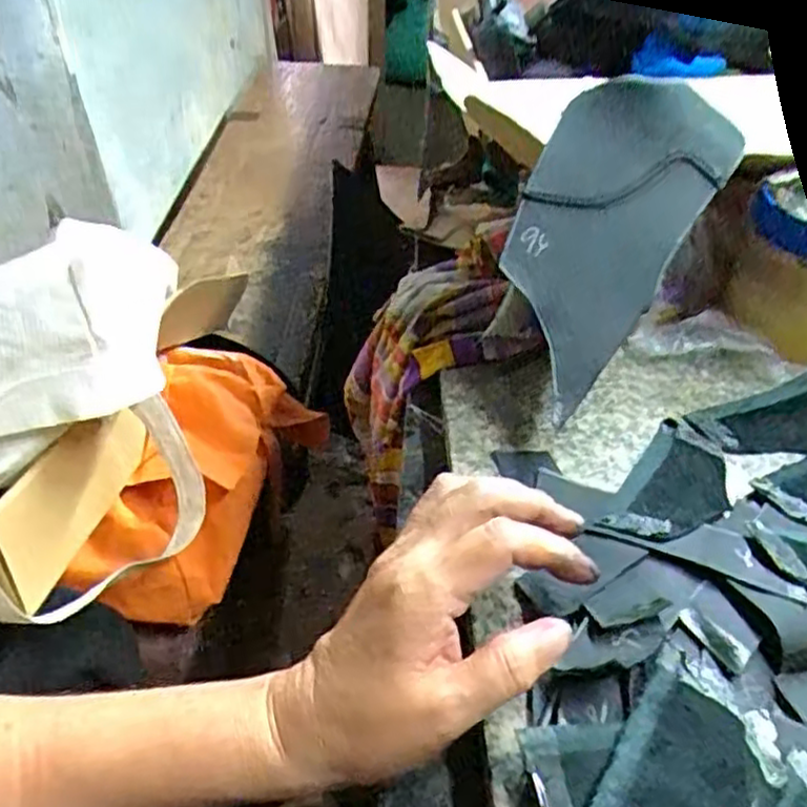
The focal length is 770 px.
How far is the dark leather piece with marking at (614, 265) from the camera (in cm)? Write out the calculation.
Endpoints: (739, 131), (554, 424)
True size ≈ 17.4 cm
Size in pixels = √((739 - 554)² + (424 - 131)²) = 347 px
Distance = focal length × true size / size in pixels = 770 × 17.4 / 347 = 38.6 cm
